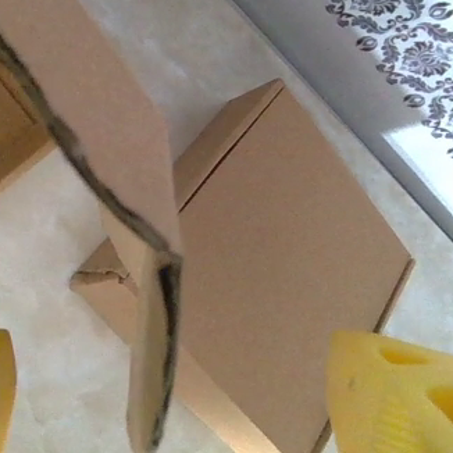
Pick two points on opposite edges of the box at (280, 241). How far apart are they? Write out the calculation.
Actual size ≈ 17.1 cm
Edges: (196, 413), (329, 144)
Size in pixels = √((329 − 196)² + (413 − 144)²) = 300 px
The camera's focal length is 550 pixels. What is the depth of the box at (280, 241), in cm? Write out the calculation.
Distance from the camera = focal length × actual size ÷ size in pixels = 550 × 17.1 ÷ 300 = 31.4 cm
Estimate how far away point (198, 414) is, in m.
0.306
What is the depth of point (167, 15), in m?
0.347
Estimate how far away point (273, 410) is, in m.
0.273
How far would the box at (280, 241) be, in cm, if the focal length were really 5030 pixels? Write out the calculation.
Distance from the camera = focal length × actual size ÷ size in pixels = 5030 × 17.1 ÷ 300 = 286.7 cm
